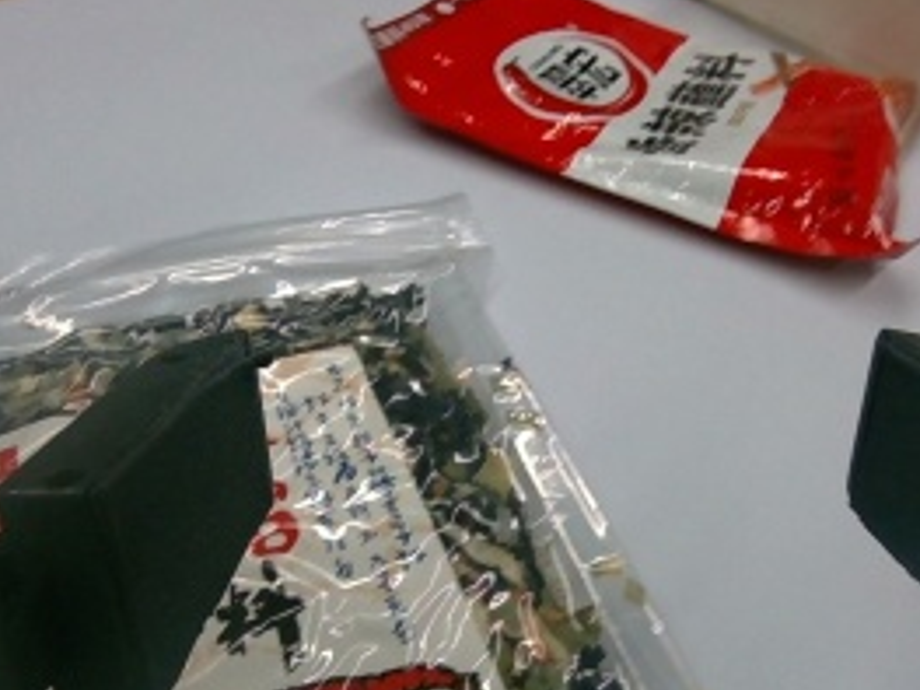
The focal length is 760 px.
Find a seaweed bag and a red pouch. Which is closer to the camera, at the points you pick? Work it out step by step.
Seaweed bag: at (435, 684), depth ≈ 14.7 cm
Red pouch: at (743, 141), depth ≈ 28.1 cm
Depths: 14.7 < 28.1
Answer: seaweed bag
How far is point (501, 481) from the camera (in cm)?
18.0
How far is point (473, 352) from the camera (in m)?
0.21
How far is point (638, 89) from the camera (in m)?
0.33
